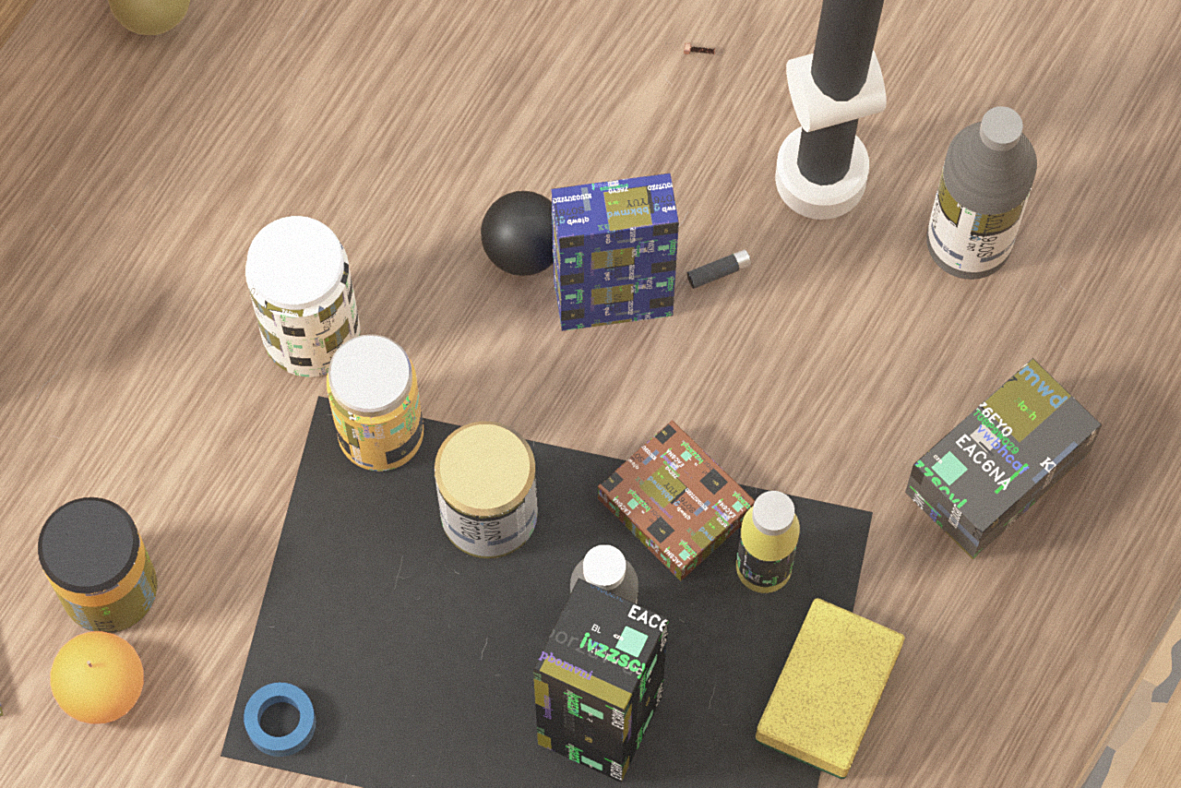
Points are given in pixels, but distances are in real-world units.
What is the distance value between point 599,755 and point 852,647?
208 mm

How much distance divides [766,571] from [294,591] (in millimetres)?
360

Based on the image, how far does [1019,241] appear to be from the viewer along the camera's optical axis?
8.082ft

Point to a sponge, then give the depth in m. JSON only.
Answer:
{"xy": [829, 688], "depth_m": 2.297}

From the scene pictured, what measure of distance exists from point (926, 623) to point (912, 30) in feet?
1.649

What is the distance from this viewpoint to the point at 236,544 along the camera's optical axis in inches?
93.44

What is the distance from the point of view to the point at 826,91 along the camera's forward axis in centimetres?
229.1

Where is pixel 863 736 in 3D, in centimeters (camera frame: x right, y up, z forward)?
(20.2, -25.4, 230.3)

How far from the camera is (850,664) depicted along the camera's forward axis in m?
2.303

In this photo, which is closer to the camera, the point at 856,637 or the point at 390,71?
the point at 856,637

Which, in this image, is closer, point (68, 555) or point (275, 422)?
point (68, 555)

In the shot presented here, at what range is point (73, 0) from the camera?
254.0cm

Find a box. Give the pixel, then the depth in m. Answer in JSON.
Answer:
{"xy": [600, 679], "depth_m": 2.120}

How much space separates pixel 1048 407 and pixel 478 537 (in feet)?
1.448

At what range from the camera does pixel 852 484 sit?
2.391 m

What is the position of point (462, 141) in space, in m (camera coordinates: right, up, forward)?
(-0.103, 0.203, 2.494)

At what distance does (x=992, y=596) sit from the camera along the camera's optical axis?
2359mm

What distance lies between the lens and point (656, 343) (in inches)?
95.76
